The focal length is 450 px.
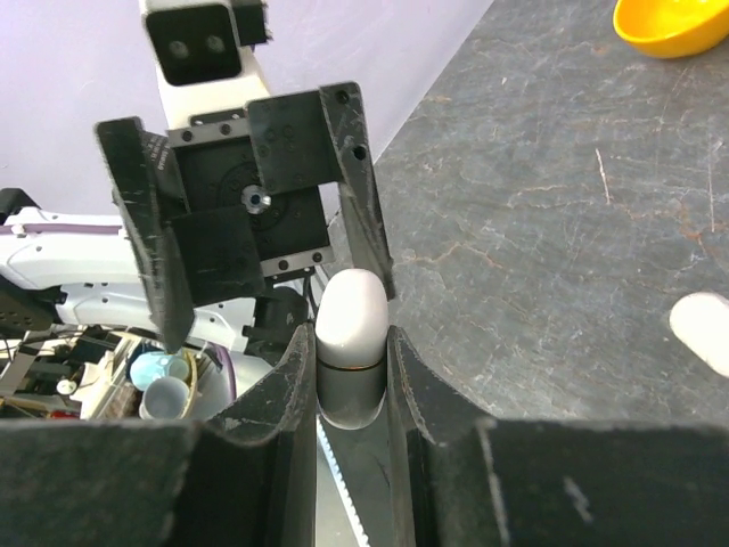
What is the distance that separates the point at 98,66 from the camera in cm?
59.2

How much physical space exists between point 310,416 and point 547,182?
0.446m

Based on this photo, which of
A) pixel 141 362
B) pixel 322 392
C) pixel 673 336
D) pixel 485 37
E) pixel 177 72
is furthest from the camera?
pixel 141 362

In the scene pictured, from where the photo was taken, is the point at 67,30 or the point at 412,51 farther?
the point at 412,51

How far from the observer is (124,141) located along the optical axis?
0.677 feet

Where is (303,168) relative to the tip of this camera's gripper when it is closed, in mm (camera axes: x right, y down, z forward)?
(-30, -78, 93)

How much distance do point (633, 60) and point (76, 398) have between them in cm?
151.2

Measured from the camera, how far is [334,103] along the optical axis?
0.736ft

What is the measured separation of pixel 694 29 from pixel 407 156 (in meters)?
0.387

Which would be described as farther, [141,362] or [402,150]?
[141,362]

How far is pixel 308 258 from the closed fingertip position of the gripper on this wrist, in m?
0.116

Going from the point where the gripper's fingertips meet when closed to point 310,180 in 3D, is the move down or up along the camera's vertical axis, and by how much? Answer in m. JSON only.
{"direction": "up", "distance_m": 0.072}

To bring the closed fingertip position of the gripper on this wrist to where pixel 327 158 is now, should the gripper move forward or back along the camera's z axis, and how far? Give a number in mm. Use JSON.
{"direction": "forward", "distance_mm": 95}

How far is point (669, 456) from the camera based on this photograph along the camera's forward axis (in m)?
0.032

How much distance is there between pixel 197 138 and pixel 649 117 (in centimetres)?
41.0

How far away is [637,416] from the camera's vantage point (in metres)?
0.330

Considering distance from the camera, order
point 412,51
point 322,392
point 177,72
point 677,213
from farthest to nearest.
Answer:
point 412,51, point 677,213, point 177,72, point 322,392

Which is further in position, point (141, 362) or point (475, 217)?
point (141, 362)

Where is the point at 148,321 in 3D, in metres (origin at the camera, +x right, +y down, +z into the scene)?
(-0.223, 0.049, 0.463)

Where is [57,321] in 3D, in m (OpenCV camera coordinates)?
(-0.310, 0.048, 0.448)

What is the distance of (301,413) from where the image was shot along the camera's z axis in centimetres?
8.6

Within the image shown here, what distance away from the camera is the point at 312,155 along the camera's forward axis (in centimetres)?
24.2

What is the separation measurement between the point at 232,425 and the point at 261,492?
19mm

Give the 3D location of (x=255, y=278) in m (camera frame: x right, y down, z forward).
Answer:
(-0.059, 0.002, 0.245)

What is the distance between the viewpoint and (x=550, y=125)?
50.1cm

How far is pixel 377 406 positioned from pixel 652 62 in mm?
483

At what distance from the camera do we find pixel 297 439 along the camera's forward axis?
0.270ft
